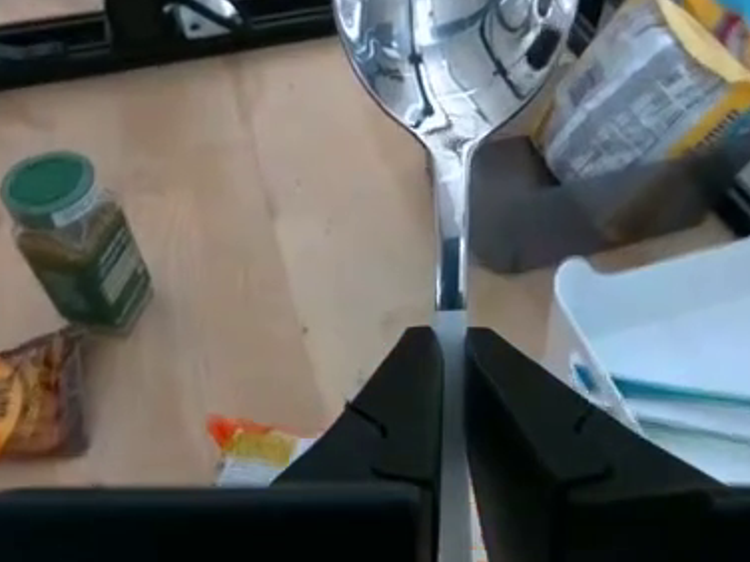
How far are the green lid @ (x=46, y=186) and the small jar @ (x=72, y=236) from each other (meters)?
0.027 meters

How wide is the green lid where the fingers would close on it (meters)?
0.043 meters

How long does the small jar measure from end to end (meters)?
0.111 meters

